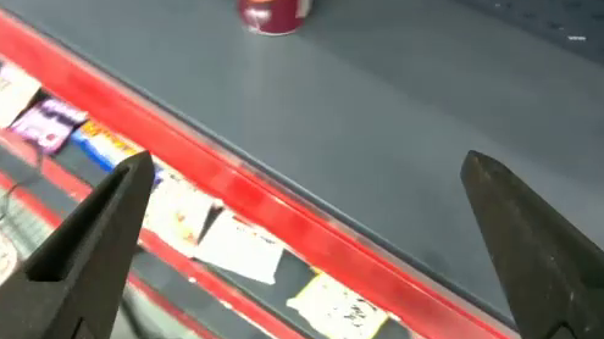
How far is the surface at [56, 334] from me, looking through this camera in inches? 2.6 inches
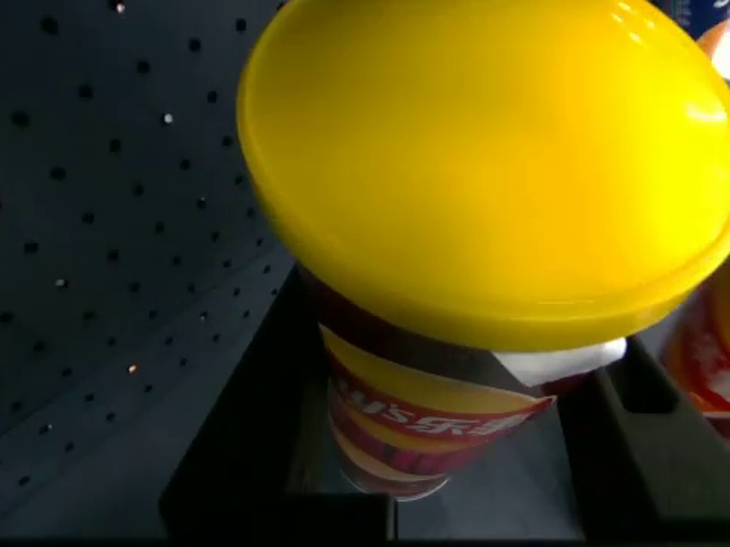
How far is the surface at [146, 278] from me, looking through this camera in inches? 11.2 inches
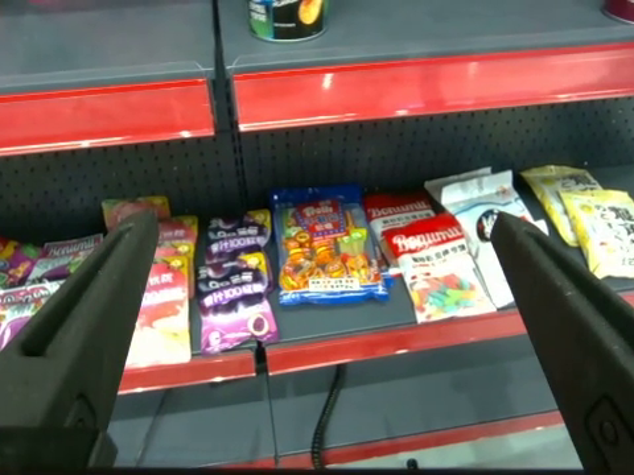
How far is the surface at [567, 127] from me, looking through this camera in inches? 32.3 inches
